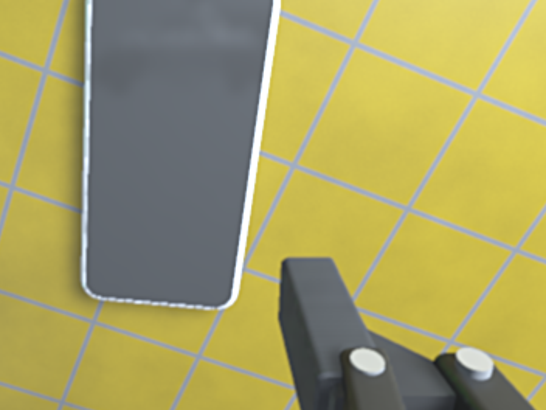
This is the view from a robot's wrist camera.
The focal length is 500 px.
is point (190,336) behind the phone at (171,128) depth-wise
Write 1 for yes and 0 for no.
1
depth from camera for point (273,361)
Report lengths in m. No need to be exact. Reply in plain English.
In camera coordinates, point (273,361) has a depth of 0.26 meters.
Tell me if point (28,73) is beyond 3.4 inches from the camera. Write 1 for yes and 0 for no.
1
